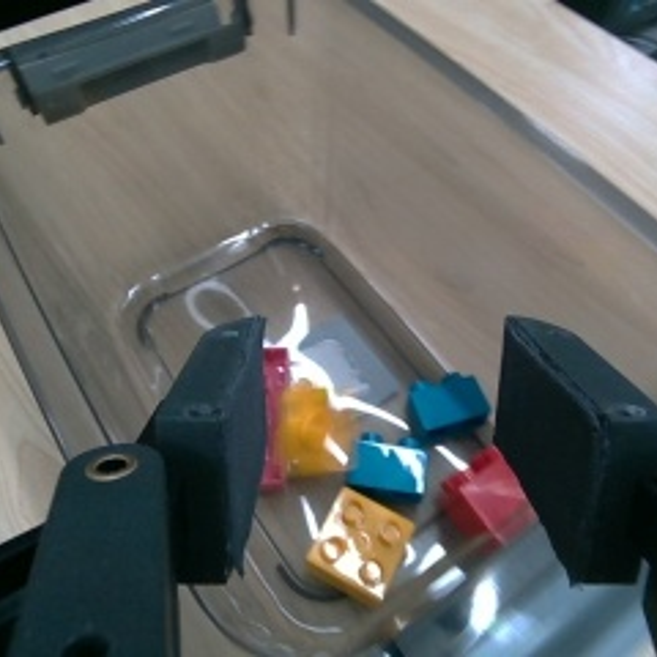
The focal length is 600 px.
- Give your best guess for how wide the blue brick near (387, 474) is. In centimeters, please.
- 2.6 cm
- How far does the camera sit from the blue brick near (387, 474)?
[A] 5.6 cm [B] 11.5 cm [C] 23.9 cm
- C
